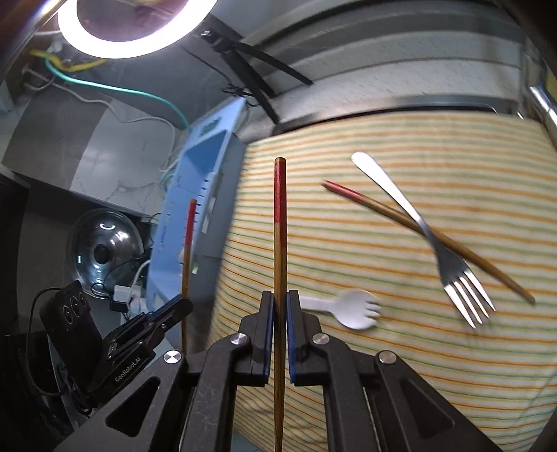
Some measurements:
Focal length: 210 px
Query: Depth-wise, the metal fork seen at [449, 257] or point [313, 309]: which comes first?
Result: the metal fork seen at [449, 257]
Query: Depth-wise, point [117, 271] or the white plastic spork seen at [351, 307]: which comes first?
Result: the white plastic spork seen at [351, 307]
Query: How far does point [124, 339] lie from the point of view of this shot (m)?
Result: 0.17 m
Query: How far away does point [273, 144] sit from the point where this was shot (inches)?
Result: 11 in
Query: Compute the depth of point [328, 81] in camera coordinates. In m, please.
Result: 0.29 m
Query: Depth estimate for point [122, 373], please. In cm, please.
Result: 11 cm
